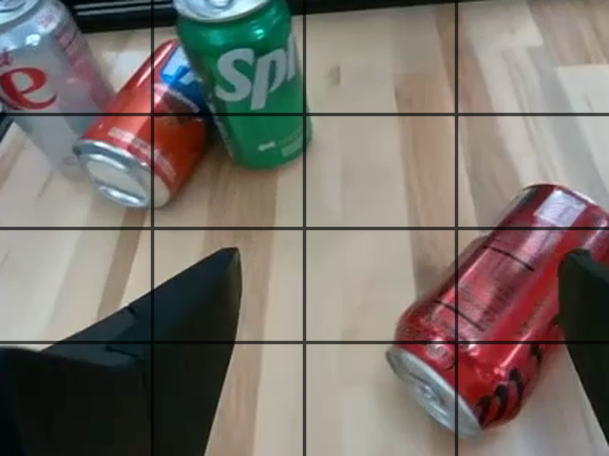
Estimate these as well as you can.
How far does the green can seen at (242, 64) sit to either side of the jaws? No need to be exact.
8 centimeters to the left.
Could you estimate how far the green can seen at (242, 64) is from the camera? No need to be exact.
27 centimeters.
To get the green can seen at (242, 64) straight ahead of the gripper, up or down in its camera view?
Up.
